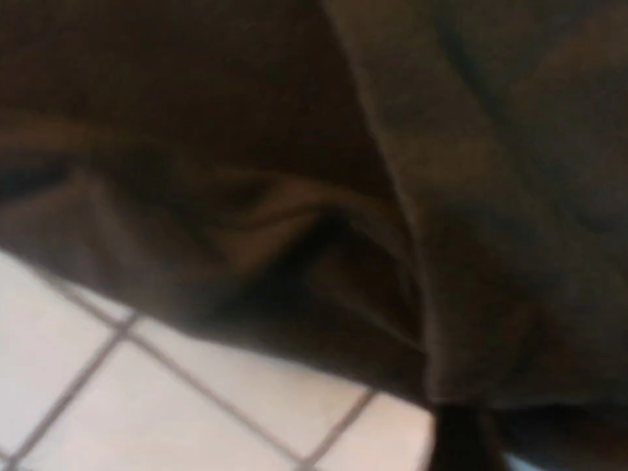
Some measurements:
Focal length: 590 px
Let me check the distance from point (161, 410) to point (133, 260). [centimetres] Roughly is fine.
4 centimetres or so.
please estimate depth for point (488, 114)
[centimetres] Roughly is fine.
11 centimetres from the camera.
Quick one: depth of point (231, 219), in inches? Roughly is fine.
Point (231, 219) sits about 5 inches away.
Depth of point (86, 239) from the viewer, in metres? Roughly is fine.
0.13 metres.
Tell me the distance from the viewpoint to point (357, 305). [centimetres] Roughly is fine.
Somewhere near 12 centimetres.
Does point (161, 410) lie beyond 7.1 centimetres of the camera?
yes
